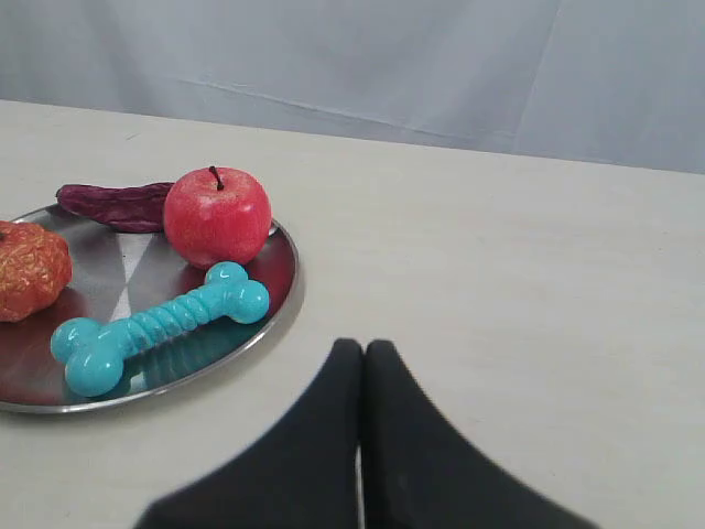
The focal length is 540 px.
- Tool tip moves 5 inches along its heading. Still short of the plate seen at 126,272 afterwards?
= yes
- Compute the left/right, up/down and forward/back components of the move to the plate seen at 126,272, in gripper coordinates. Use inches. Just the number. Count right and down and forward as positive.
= (-7.2, 4.2, 12.3)
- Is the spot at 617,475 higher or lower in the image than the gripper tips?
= lower
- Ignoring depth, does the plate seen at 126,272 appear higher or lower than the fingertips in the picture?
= higher
